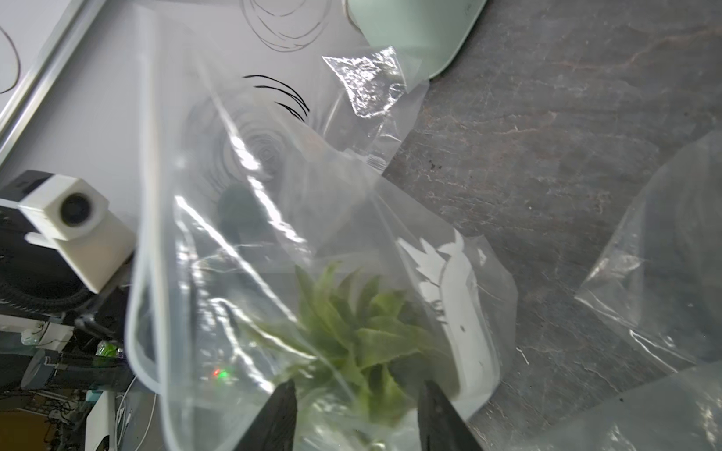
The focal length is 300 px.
(1) What is the depth value of the spot at column 40, row 184? (Unit: inches)
Solution: 7.5 inches
(2) What's the camera depth reading for the spot at column 487, row 4? (Unit: inches)
Solution: 19.2 inches
(3) Would you say the spot at column 117, row 112 sits under 30 inches away from the camera? Yes or no?
Solution: yes
(4) distance from camera to the spot at column 582, row 91? (Unit: inches)
Solution: 13.3 inches
(5) Checking: how far is the spot at column 415, row 130 from my camera right now? (Unit: inches)
Solution: 18.5 inches
